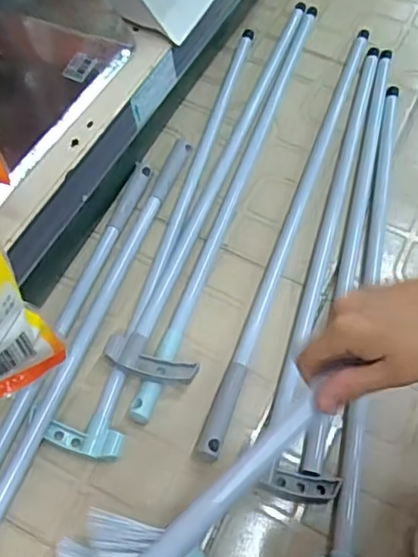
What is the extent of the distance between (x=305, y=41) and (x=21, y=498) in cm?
74.4

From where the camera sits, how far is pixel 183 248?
2.397ft

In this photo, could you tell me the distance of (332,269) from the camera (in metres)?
0.739

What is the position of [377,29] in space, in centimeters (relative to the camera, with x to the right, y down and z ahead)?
(25.7, -38.3, 95.5)

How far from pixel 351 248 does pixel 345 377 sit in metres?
0.418

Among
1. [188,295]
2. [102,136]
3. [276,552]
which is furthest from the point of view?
[188,295]

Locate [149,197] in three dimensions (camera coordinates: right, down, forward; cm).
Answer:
(-7.8, -10.3, 74.9)

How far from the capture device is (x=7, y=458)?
0.576 meters

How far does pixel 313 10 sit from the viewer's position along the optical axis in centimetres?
94.7

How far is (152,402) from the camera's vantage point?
23.76 inches

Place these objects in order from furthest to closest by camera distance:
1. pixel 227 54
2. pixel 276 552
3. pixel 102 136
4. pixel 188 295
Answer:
pixel 227 54 > pixel 188 295 > pixel 102 136 > pixel 276 552

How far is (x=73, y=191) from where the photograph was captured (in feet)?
1.943

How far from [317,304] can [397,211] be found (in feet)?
0.608

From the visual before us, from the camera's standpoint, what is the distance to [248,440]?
602 millimetres

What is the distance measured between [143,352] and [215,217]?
222 millimetres

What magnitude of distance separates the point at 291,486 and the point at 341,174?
42.1 cm

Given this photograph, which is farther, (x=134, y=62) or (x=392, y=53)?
(x=392, y=53)

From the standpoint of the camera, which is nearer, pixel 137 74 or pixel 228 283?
pixel 137 74

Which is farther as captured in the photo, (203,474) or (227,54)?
(227,54)

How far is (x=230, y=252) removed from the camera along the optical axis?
734mm

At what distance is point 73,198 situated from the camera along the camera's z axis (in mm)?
594

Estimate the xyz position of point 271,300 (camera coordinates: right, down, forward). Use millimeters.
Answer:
(72, 27, 703)

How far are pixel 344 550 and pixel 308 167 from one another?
482 millimetres
